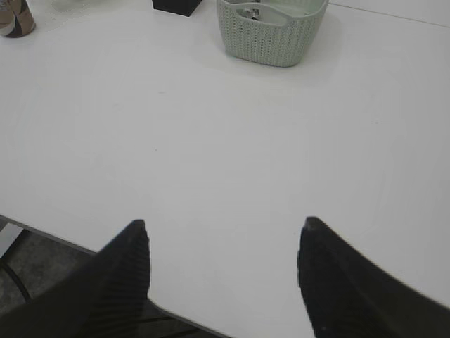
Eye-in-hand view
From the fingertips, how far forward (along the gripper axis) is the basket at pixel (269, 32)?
Roughly 39.5 centimeters.
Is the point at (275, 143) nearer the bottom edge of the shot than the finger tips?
No.
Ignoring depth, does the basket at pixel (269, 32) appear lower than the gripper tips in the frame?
No.
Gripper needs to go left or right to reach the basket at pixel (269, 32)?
Right, I think.
